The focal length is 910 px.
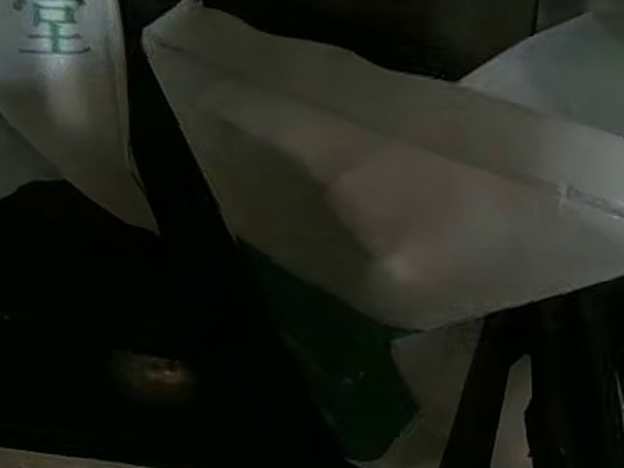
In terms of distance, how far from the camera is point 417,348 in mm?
122

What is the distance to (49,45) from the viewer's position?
0.420 ft

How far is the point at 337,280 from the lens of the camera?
0.121 metres

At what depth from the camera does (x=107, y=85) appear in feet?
0.431

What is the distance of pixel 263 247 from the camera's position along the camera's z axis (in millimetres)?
125
